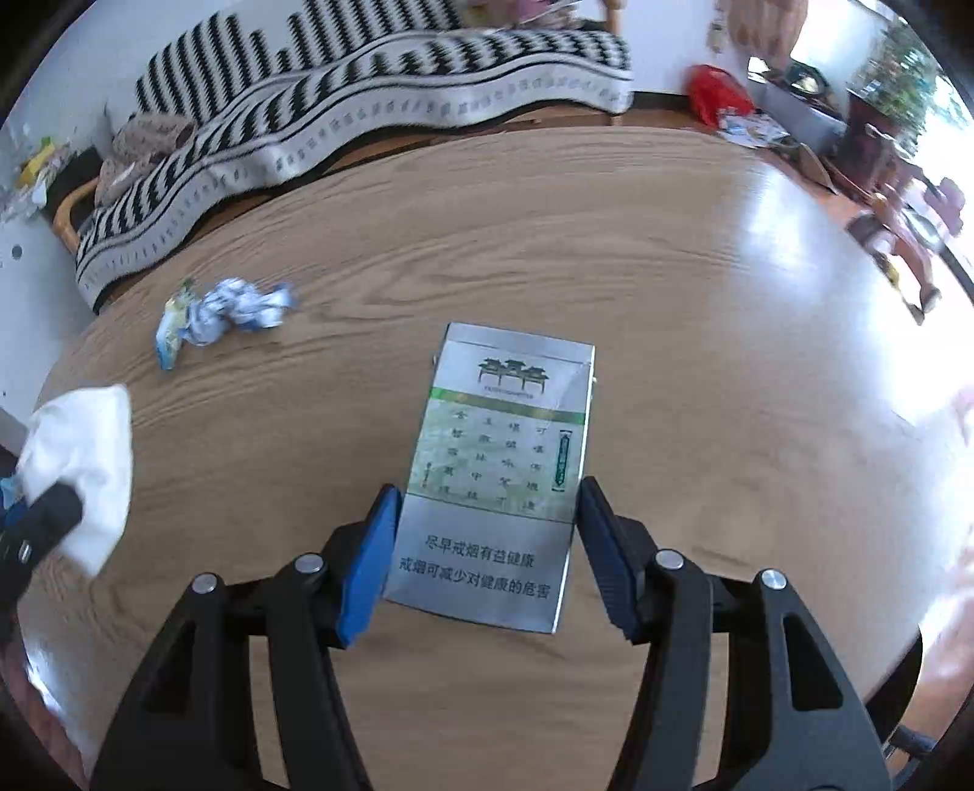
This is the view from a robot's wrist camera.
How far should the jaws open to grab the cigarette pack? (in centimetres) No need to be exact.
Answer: roughly 5 cm
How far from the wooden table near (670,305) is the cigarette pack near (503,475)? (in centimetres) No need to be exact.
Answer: roughly 15 cm
